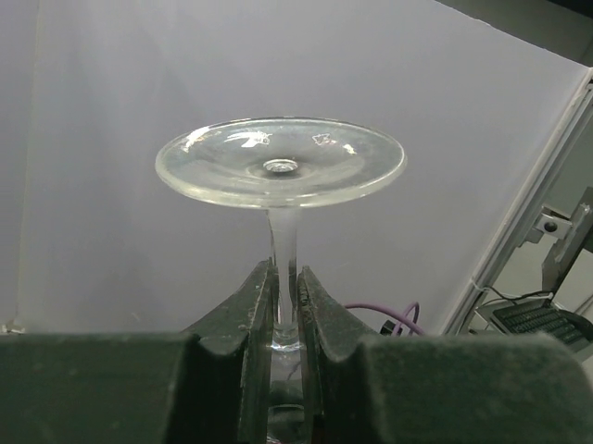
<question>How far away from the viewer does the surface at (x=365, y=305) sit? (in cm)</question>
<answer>86.1 cm from the camera.</answer>
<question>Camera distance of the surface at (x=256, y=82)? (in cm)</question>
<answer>Approximately 67.1 cm.</answer>
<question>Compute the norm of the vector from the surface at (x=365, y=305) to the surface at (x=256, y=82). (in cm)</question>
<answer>Somewhere around 54.9 cm.</answer>
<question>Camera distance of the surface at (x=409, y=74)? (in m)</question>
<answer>Somewhere near 0.670 m.</answer>
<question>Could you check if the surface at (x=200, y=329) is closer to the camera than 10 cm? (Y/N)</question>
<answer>Y.</answer>
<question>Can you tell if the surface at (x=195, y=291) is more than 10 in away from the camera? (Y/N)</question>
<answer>Y.</answer>
